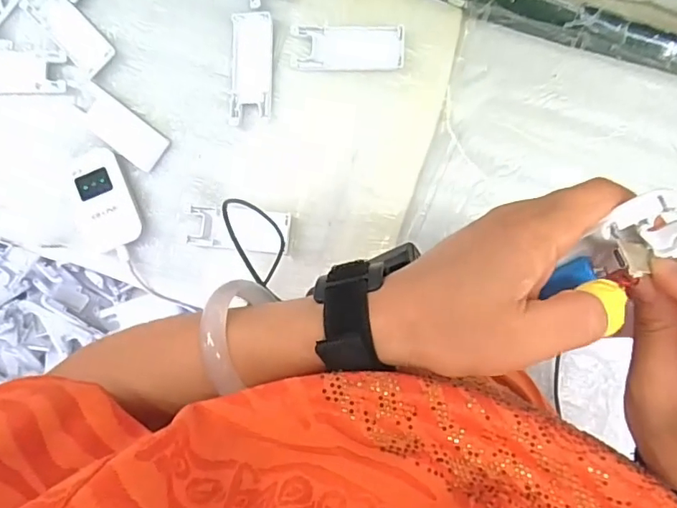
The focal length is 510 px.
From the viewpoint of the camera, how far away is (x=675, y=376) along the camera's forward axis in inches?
8.94

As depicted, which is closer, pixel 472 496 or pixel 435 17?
pixel 472 496

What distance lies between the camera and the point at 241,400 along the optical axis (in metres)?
0.213

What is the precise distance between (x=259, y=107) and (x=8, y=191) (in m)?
0.271

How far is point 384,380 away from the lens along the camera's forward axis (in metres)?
0.216

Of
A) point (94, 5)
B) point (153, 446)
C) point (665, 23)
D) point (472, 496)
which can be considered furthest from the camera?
point (94, 5)

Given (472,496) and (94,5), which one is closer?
(472,496)

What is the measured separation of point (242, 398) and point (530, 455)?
122 mm

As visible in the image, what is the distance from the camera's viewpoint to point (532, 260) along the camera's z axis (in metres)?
0.206

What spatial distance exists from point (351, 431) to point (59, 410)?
0.119 metres

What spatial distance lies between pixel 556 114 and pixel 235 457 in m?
0.430

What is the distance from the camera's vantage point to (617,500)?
8.05 inches

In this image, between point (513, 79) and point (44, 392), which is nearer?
point (44, 392)

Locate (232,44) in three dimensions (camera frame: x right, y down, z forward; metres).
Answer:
(-0.104, -0.206, 0.502)

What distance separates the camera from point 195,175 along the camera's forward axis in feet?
1.690

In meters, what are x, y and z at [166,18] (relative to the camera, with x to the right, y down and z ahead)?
(-0.174, -0.238, 0.519)

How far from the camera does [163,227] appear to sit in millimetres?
512

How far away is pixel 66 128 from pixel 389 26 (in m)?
0.336

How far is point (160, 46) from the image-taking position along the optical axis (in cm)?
52.0

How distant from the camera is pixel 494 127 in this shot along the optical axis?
0.488 meters

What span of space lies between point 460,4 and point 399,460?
1.431 feet

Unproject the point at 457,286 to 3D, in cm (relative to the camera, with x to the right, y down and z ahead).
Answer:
(5.0, 1.4, 21.7)

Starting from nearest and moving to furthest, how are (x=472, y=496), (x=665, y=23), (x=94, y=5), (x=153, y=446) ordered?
(x=153, y=446) → (x=472, y=496) → (x=665, y=23) → (x=94, y=5)
